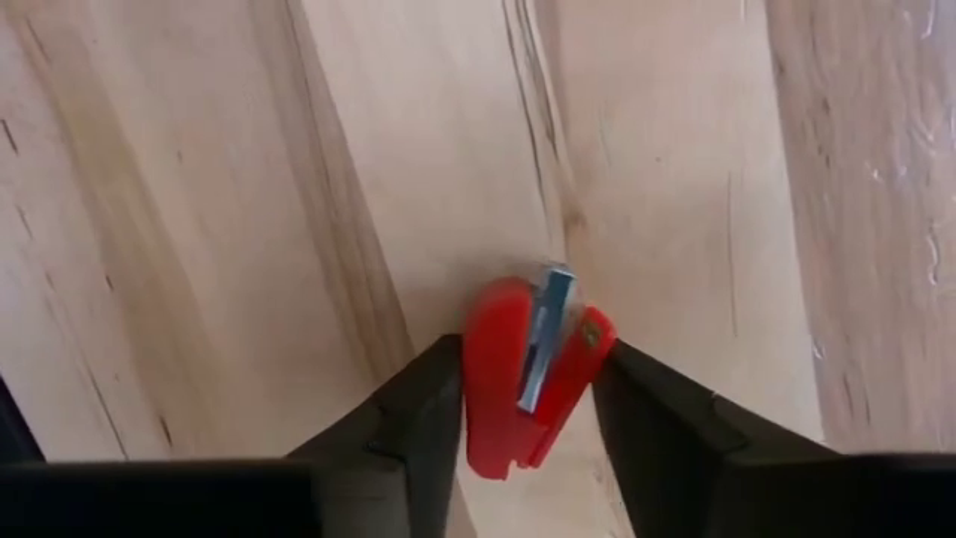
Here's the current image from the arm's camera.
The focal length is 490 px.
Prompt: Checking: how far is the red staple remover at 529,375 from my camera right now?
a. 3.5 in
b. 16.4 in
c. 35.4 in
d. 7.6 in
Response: a

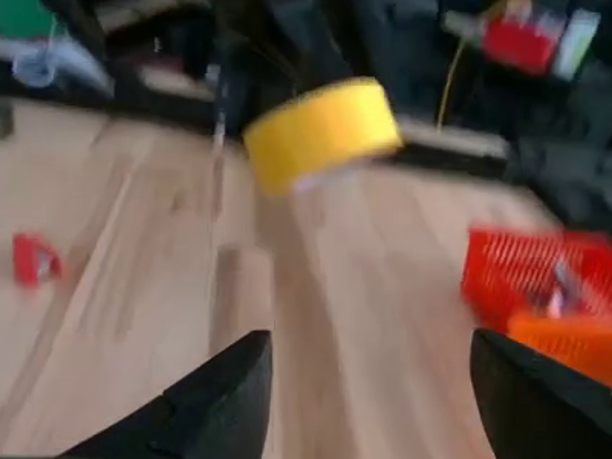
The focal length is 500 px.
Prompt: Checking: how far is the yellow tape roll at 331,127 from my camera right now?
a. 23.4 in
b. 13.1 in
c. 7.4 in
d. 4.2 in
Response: c

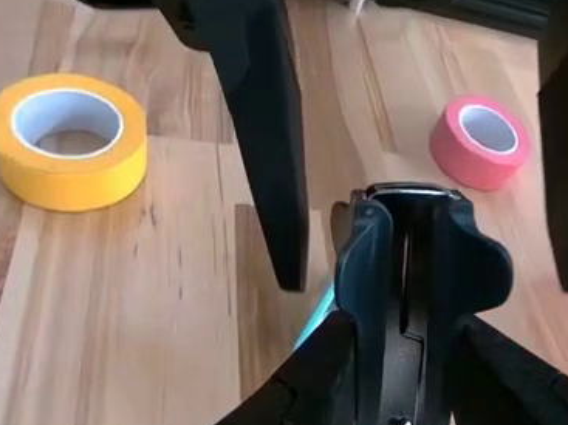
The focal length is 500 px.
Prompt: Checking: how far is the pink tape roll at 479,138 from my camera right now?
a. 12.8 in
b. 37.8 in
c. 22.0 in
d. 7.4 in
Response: a

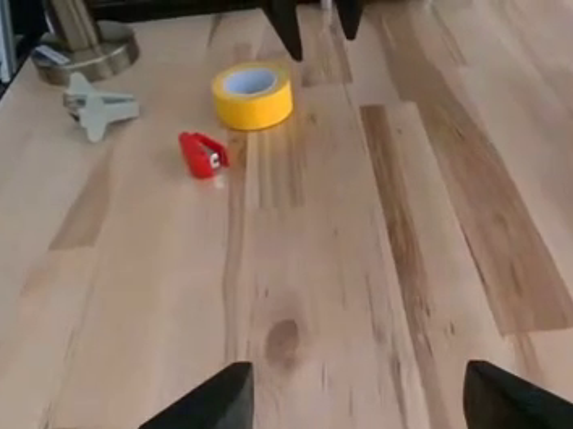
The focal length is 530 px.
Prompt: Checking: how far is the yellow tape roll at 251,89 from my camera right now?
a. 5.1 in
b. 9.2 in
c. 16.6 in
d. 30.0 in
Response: c

